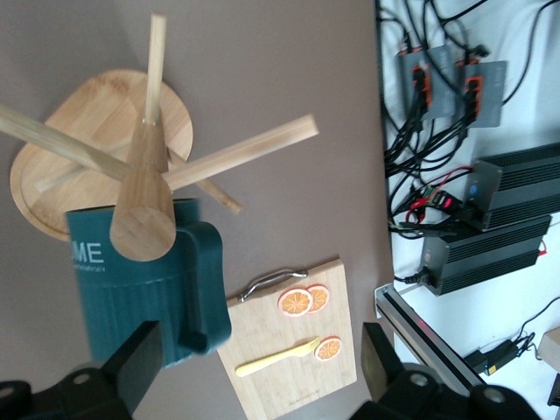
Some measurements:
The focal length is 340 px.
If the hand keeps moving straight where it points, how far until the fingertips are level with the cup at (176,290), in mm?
14
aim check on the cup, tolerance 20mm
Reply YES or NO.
NO
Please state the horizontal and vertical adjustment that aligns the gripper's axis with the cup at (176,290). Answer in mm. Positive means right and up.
[-45, 21]
